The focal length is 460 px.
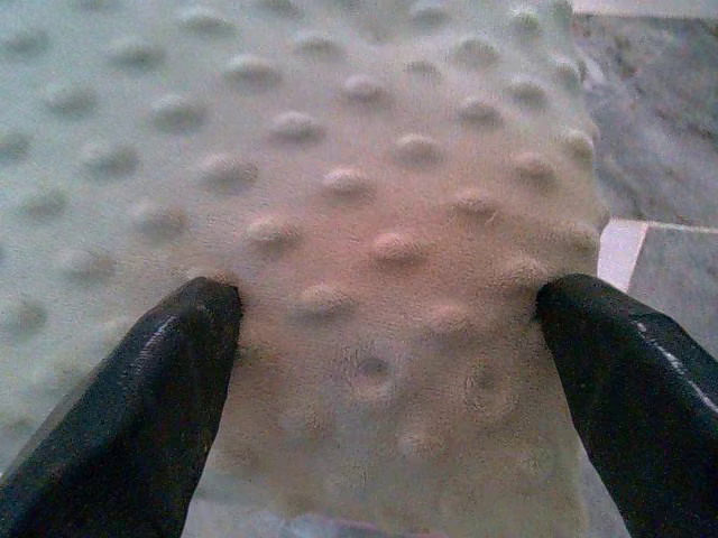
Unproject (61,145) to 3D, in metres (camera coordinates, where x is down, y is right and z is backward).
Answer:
(-0.028, -0.071, -0.107)

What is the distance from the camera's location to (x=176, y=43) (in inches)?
4.42

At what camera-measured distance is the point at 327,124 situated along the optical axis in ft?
0.36

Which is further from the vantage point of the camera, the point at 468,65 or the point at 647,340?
the point at 468,65

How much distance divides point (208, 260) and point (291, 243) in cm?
1.9

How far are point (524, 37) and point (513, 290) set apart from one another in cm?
7.2

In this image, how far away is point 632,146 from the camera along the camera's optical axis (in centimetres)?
56.2

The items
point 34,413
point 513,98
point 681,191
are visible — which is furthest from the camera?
point 681,191

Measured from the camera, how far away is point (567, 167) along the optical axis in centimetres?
11.0

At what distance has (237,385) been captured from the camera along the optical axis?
100mm

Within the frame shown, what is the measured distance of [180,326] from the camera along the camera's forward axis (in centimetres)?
7.2

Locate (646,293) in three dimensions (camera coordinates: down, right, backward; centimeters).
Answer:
(3.0, 31.3, -50.2)

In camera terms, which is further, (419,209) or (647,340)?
(419,209)

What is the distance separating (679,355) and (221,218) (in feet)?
0.29

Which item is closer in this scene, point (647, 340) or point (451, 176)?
point (647, 340)

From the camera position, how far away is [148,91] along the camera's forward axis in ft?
0.36

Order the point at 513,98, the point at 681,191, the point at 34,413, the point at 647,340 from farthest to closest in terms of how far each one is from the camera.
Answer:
the point at 681,191 → the point at 513,98 → the point at 34,413 → the point at 647,340

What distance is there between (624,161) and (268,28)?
56.2 cm

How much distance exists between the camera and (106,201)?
10.1 cm

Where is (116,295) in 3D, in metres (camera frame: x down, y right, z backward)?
(0.006, -0.053, -0.098)

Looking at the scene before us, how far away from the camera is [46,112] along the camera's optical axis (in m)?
0.11

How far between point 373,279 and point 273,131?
0.04 meters

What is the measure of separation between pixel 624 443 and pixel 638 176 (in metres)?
0.58
